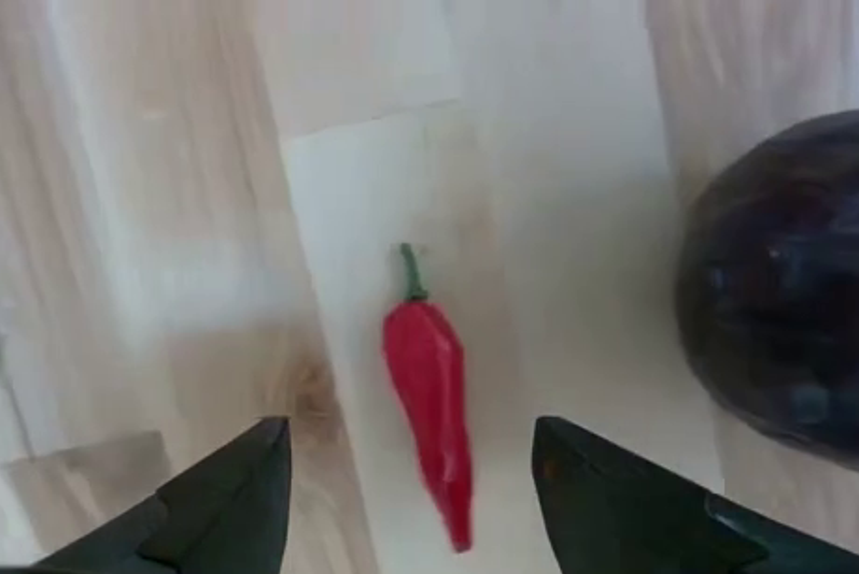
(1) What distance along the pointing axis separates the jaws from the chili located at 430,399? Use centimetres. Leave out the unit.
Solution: 2.8
